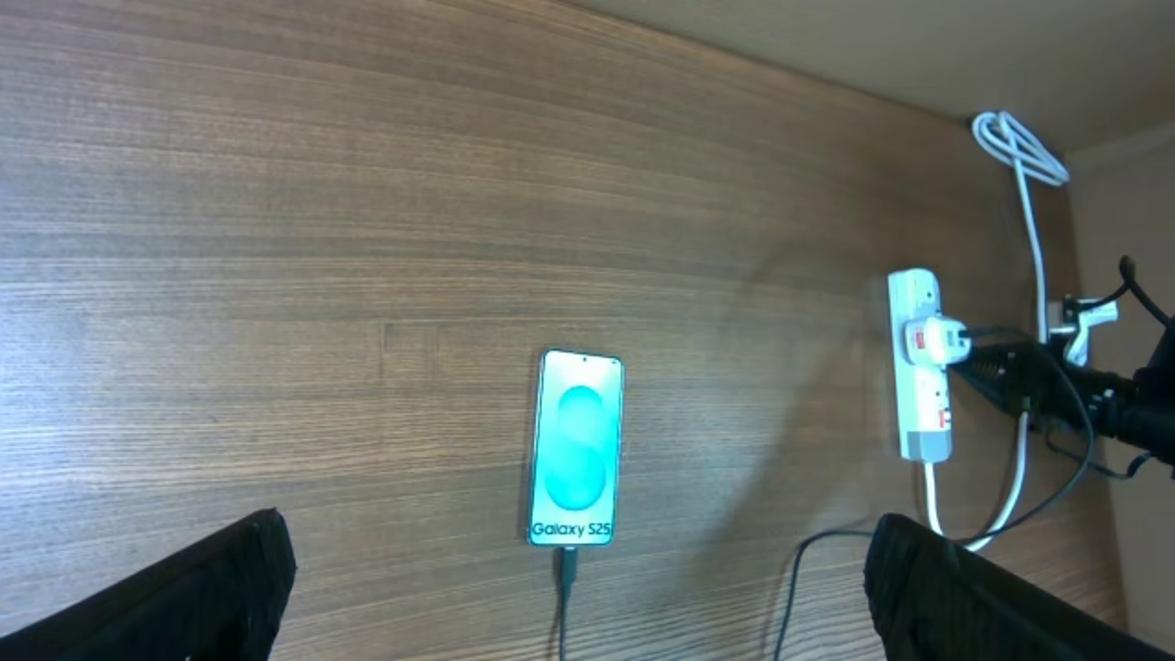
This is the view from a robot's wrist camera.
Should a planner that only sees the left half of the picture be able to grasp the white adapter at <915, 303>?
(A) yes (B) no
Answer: B
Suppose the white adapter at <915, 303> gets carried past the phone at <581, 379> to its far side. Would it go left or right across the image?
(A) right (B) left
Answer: B
